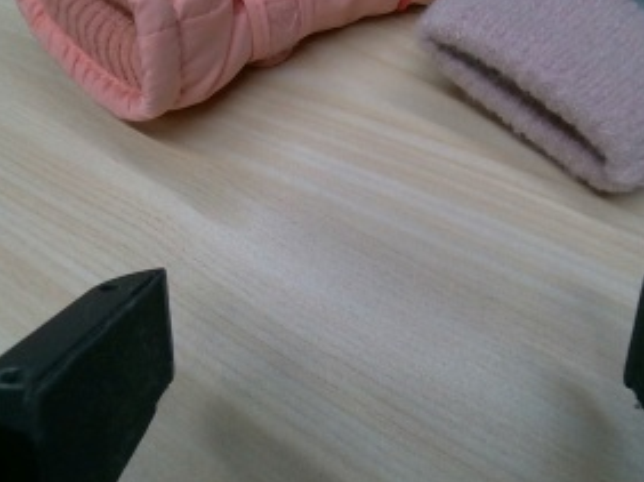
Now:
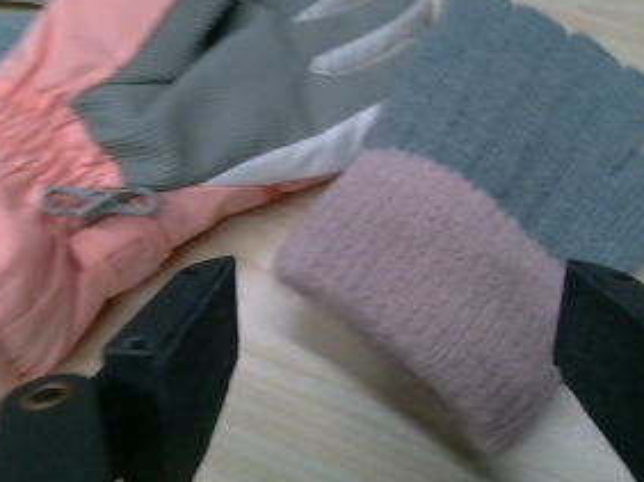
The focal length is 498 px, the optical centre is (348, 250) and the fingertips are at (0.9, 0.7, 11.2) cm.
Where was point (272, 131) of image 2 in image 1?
out of view
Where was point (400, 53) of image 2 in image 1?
out of view
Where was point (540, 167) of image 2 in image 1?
out of view
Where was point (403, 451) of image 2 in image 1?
[528, 198]
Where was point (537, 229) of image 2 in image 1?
out of view
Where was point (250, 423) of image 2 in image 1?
[381, 168]
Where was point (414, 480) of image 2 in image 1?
[539, 220]
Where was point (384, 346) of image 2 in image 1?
[528, 82]
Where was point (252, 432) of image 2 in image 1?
[383, 175]
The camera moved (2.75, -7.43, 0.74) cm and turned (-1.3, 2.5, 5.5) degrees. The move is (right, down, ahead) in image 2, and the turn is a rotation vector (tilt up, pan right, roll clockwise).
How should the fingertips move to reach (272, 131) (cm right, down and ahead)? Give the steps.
In image 1: out of view, so can't triangulate
Estimated depth ≈ 15.5 cm
Right of the camera = (x − centre x) × depth / focal length = (272 − 348) × 15.5 / 498 = -2.4 cm
Down from the camera = (y − centre y) × depth / focal length = (131 − 250) × 15.5 / 498 = -3.7 cm
Offset = (right, down, depth) − fingertips = (-2.4, -3.7, 15.5) − (0.9, 0.7, 11.2) = (-3.3, -4.4, 4.3) cm
Would the fingertips close on that exact spot? no
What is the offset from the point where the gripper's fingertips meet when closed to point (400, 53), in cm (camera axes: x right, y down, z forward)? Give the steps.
In image 1: out of view, so can't triangulate
Estimated depth ≈ 18.1 cm
Right of the camera = (x − centre x) × depth / focal length = (400 − 348) × 18.1 / 498 = 1.9 cm
Down from the camera = (y − centre y) × depth / focal length = (53 − 250) × 18.1 / 498 = -7.2 cm
Offset = (right, down, depth) − fingertips = (1.9, -7.2, 18.1) − (0.9, 0.7, 11.2) = (1.0, -7.9, 6.9) cm
Would the fingertips close on that exact spot? no
